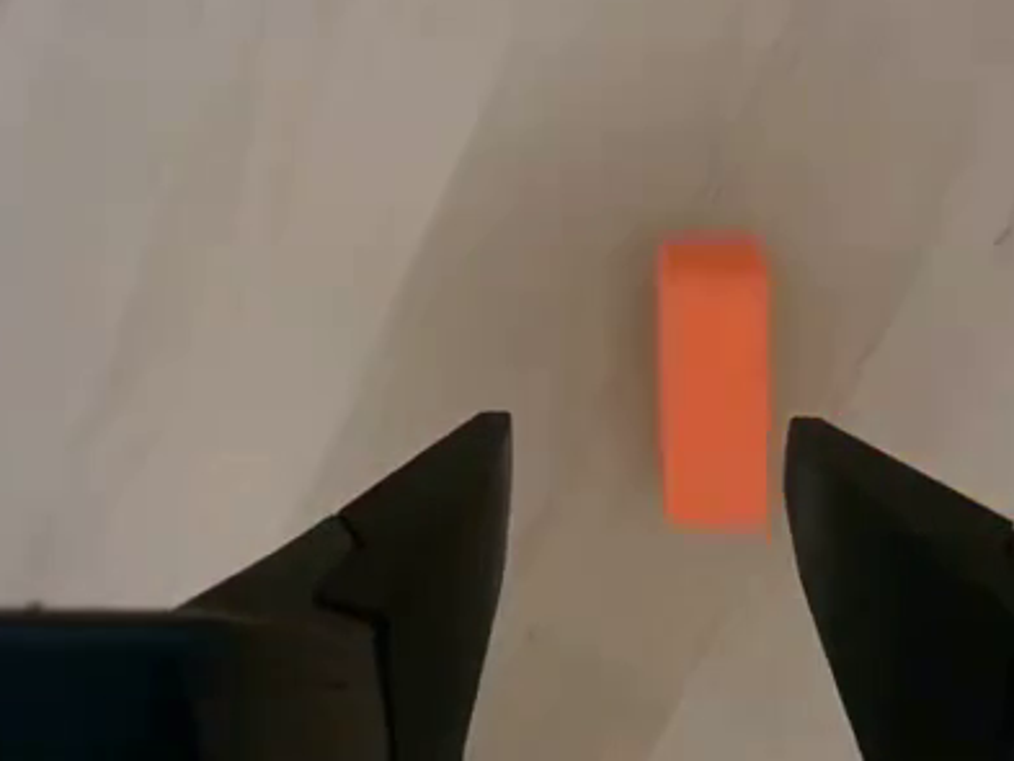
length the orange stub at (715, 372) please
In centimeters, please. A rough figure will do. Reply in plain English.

Measured along its longest side, the orange stub at (715, 372) is about 6 centimetres.

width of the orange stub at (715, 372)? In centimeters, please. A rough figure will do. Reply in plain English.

The width of the orange stub at (715, 372) is 2 centimetres.

